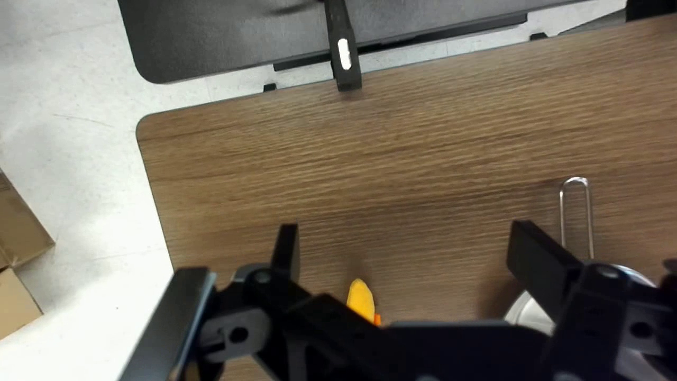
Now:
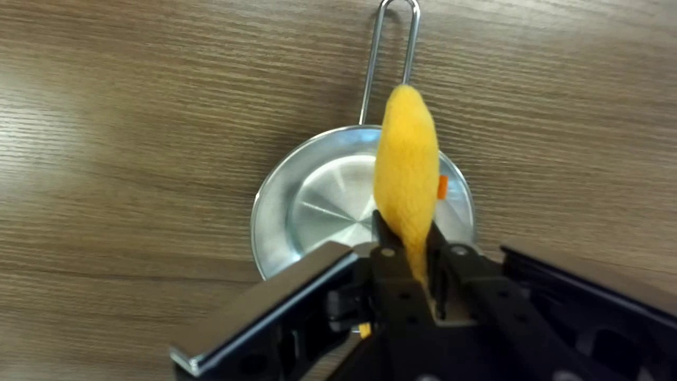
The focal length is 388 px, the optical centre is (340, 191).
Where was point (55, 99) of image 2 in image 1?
hidden
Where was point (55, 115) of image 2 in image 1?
hidden
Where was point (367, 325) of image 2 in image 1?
on the gripper
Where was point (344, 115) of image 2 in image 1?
hidden
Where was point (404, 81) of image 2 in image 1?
[579, 230]
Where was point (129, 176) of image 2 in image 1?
hidden
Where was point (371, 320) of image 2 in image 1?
on the gripper
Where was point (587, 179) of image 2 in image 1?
out of view
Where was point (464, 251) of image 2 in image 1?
on the gripper
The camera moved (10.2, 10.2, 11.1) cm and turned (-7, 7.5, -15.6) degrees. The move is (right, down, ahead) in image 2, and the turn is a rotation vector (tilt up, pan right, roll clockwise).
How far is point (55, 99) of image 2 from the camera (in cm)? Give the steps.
In image 1: hidden, so can't triangulate
Estimated depth ≈ 23.6 cm
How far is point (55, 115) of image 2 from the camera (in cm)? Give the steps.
In image 1: hidden, so can't triangulate
Estimated depth ≈ 24.0 cm
